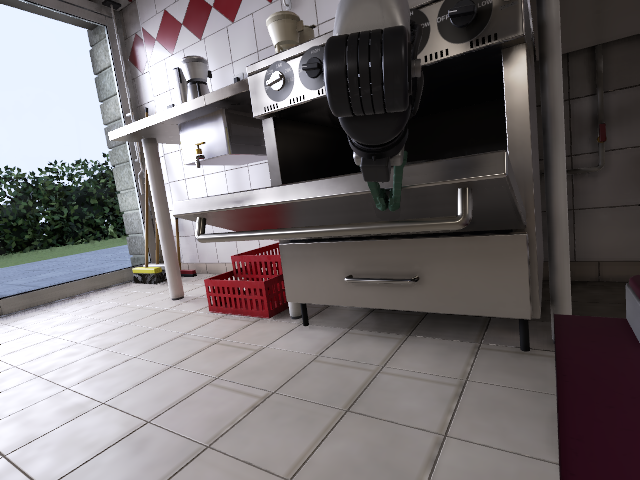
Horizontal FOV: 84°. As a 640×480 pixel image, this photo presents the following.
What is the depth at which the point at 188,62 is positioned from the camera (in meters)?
1.853

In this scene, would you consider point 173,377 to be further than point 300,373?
Yes

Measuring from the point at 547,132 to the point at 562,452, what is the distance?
29.70 inches

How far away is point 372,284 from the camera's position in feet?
3.386

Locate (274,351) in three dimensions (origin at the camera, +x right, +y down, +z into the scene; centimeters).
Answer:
(-13.9, 34.0, 108.9)

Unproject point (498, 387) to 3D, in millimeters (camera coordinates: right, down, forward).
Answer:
(381, 315, 763)

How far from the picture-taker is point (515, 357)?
87.5cm

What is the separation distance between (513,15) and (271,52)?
4.846 feet

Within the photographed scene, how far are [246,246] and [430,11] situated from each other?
1.734 meters

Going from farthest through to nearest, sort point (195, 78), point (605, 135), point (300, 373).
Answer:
point (195, 78) > point (605, 135) > point (300, 373)

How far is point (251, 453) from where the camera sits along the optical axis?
65.7 cm

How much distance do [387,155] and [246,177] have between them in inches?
74.00

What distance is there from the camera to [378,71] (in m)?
0.304

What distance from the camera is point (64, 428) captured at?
0.817m

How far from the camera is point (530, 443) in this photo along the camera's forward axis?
23.46 inches

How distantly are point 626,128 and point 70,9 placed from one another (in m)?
3.137

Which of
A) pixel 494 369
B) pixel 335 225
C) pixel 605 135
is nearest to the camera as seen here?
pixel 335 225

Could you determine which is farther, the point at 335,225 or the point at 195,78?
the point at 195,78

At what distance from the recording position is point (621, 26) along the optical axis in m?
1.081

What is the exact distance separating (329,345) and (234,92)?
3.033 ft

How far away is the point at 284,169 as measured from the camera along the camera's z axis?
118.9 centimetres

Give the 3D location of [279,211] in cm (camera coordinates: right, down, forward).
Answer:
(-8.5, -6.0, 74.6)
